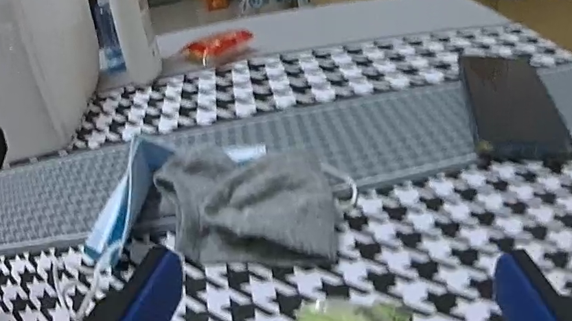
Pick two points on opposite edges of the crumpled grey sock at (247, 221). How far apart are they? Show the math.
True span ≈ 5.9 cm
Edges: (247, 262), (248, 157)
Span in pixels = √((248 - 247)² + (262 - 157)²) = 105 px
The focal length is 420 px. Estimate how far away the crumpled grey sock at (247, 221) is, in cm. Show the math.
Depth = focal length × true span / span in pixels = 420 × 5.9 / 105 = 23.6 cm
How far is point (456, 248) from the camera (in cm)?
22.2
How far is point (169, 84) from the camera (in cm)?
42.4
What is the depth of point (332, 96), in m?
0.373
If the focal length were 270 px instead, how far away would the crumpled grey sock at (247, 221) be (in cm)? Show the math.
Depth = focal length × true span / span in pixels = 270 × 5.9 / 105 = 15.2 cm
